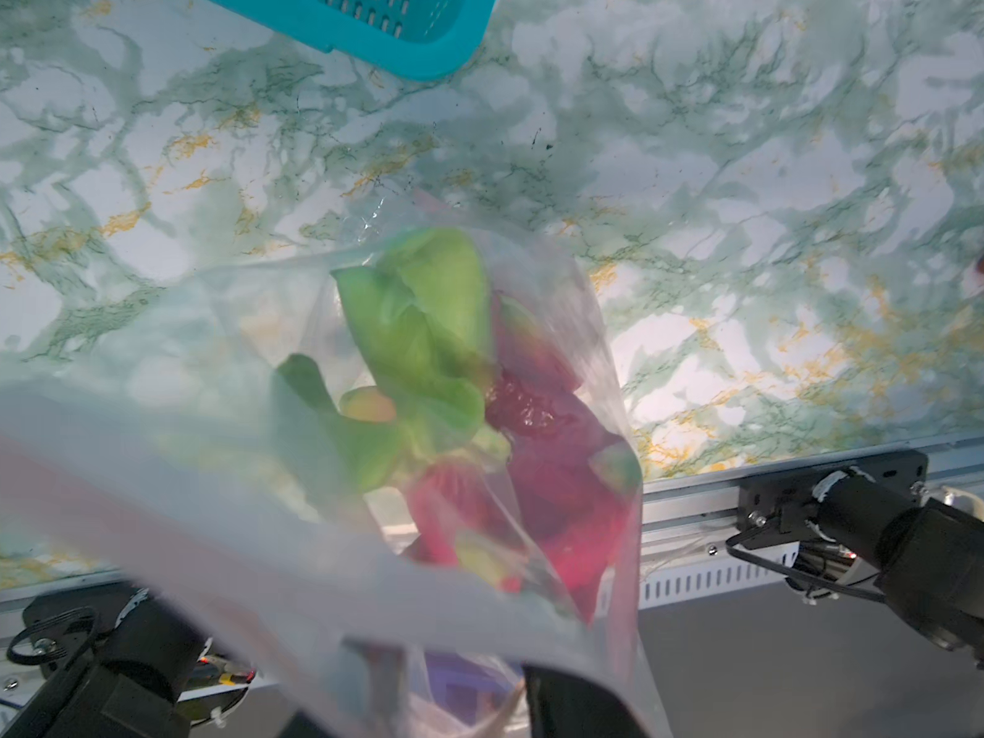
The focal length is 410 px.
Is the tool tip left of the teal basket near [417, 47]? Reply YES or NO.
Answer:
NO
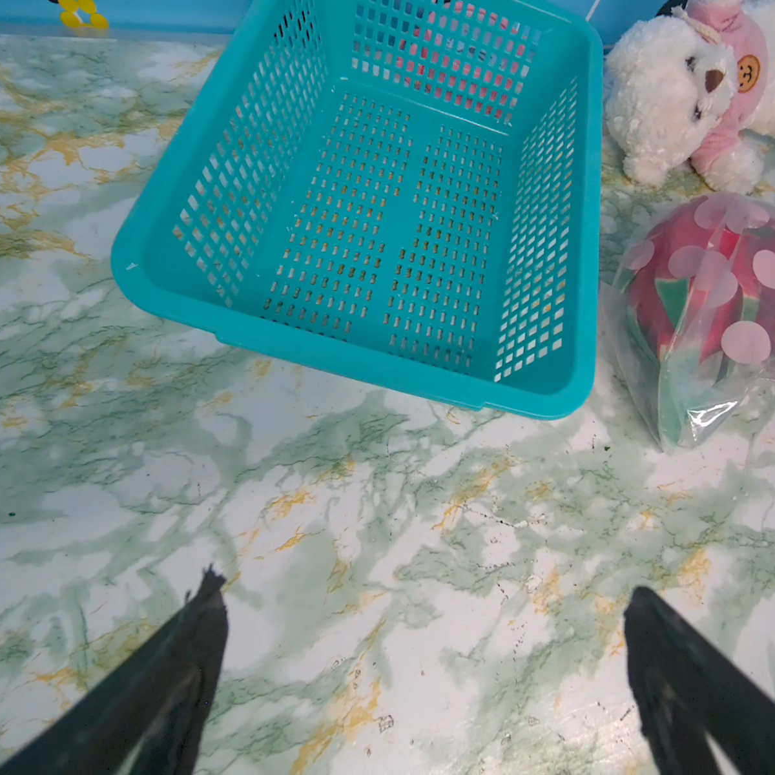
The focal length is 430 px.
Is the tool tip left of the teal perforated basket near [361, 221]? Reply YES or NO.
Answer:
NO
